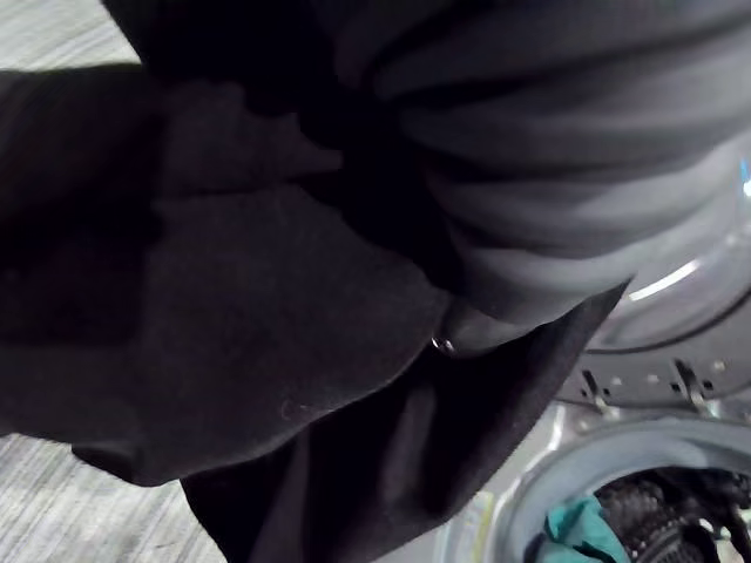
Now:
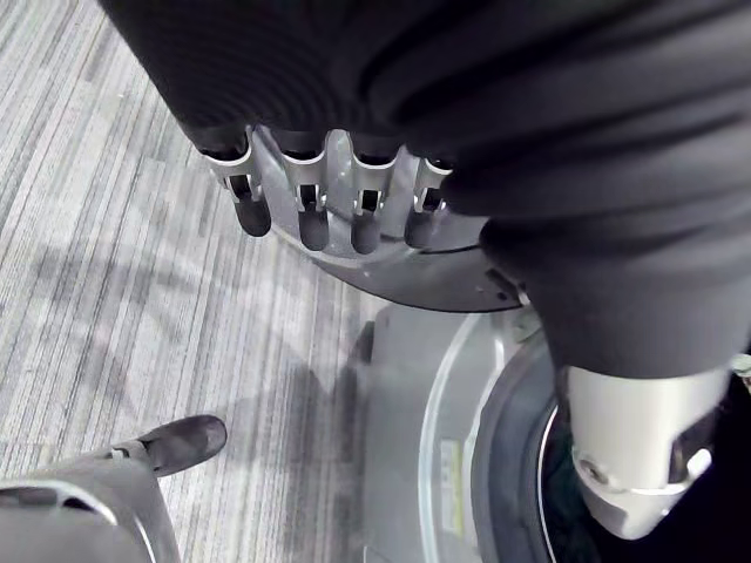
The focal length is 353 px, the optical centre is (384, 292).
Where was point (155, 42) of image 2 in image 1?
on the gripper
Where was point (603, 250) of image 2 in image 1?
on the gripper
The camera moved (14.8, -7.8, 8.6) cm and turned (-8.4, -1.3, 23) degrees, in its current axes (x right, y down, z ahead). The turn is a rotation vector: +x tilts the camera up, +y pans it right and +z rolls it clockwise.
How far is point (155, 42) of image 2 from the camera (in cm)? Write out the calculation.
Match in image 1: it moves with the camera, so can't triangulate
Estimated depth ≈ 6.4 cm
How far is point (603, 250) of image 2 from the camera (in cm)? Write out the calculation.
Match in image 1: it moves with the camera, so can't triangulate
Estimated depth ≈ 6.3 cm
